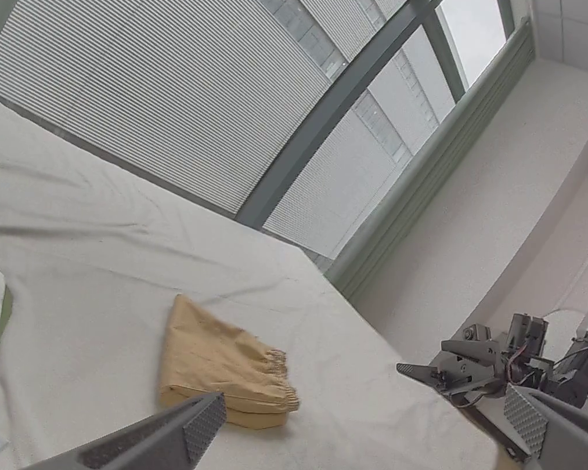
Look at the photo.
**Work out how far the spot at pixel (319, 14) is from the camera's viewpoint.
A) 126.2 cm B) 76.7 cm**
A

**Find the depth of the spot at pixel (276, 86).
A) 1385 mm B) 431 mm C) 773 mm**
A

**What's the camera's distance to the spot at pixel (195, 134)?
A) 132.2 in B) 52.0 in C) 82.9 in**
B

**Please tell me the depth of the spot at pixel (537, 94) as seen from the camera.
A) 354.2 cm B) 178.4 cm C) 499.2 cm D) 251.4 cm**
B

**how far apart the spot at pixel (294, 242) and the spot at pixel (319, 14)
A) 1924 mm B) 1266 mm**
B

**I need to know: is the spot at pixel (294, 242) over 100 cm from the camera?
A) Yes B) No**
A

